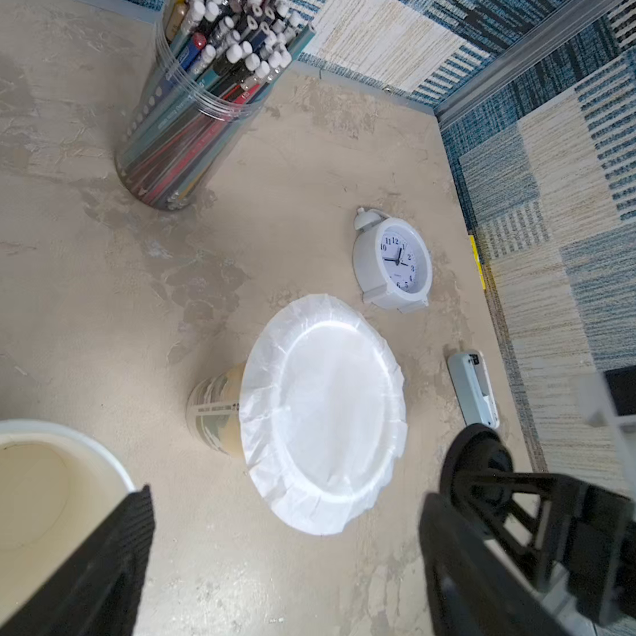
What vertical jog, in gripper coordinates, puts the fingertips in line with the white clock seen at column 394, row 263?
down by 3.8 inches
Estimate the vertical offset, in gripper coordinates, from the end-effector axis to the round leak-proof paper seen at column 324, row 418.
down by 2.2 inches
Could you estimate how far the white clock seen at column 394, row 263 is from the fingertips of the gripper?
17.1 inches
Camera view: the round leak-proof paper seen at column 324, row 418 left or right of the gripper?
right
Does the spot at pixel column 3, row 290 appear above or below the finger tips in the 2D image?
above
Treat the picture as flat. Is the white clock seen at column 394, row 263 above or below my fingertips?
above
